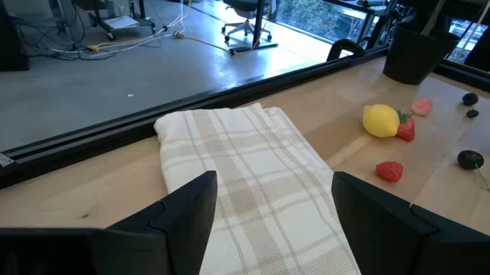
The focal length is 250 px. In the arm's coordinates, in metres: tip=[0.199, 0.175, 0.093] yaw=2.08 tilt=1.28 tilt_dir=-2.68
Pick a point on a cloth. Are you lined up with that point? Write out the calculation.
Cloth: at (245, 176)
Where the gripper would land if lowered straight down: below the picture
Offset right in the picture ≈ 0.002 m
Offset up in the picture ≈ 0.098 m
Picture right, in the arm's axes = (cos(yaw), sin(yaw)) = (cos(2.08), sin(2.08)) = (-0.487, 0.873)
Picture up, in the arm's axes = (-sin(yaw), cos(yaw)) = (-0.873, -0.487)
Move = offset right · picture right + offset up · picture up = 0.002 · (-0.487, 0.873) + 0.098 · (-0.873, -0.487) = (-0.087, -0.046) m
Goal = tip + move = (0.199, 0.175) + (-0.087, -0.046) = (0.112, 0.129) m
Length of the move = √((-0.087)² + (-0.046)²) = 0.098 m
Lined up (within 0.02 m)? 0.098 ≥ 0.02, so no
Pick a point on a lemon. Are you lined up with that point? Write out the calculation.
Lemon: at (380, 121)
Where the gripper would land if lowered straight down: below the picture
Offset right in the picture ≈ 0.186 m
Offset up in the picture ≈ 0.211 m
Picture right, in the arm's axes = (cos(yaw), sin(yaw)) = (cos(2.08), sin(2.08)) = (-0.487, 0.873)
Picture up, in the arm's axes = (-sin(yaw), cos(yaw)) = (-0.873, -0.487)
Move = offset right · picture right + offset up · picture up = 0.186 · (-0.487, 0.873) + 0.211 · (-0.873, -0.487) = (-0.275, 0.060) m
Goal = tip + move = (0.199, 0.175) + (-0.275, 0.060) = (-0.076, 0.235) m
Length of the move = √((-0.275)² + 0.060²) = 0.281 m
Lined up (within 0.02 m)? 0.281 ≥ 0.02, so no
